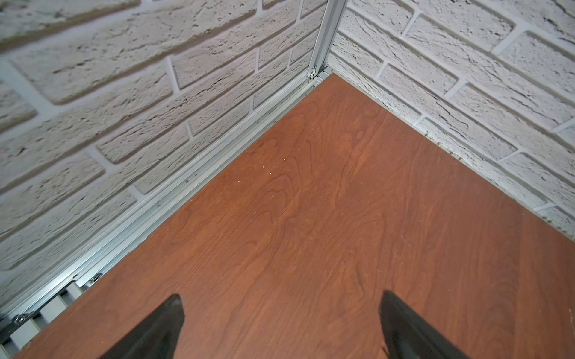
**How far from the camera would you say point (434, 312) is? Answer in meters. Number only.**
0.304

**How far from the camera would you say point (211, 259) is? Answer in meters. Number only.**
0.283

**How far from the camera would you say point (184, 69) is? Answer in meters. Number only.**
0.245

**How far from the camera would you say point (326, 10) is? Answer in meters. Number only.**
0.432

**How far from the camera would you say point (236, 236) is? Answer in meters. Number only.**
0.301

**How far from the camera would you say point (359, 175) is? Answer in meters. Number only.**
0.388

